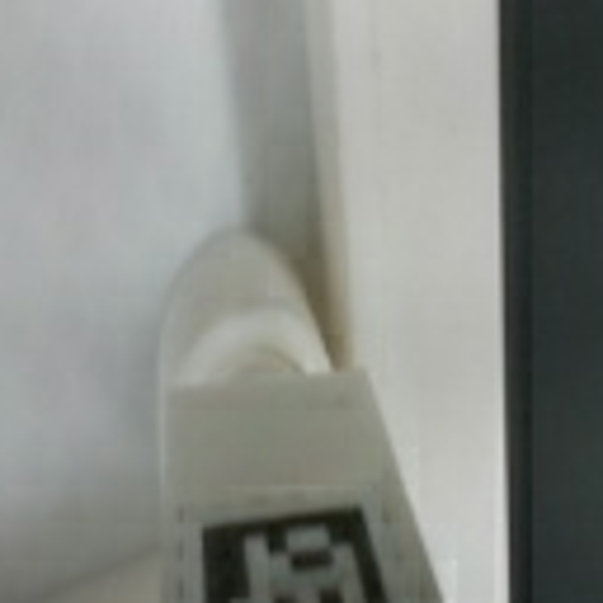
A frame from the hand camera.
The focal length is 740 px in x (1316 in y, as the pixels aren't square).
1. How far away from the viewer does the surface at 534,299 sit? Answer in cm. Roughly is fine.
Around 17 centimetres.
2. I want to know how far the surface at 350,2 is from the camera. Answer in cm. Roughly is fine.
It's roughly 12 centimetres from the lens.
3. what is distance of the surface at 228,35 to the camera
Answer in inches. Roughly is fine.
Looks like 6 inches.
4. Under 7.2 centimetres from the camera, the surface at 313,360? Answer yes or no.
no
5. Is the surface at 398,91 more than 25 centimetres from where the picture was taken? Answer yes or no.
no
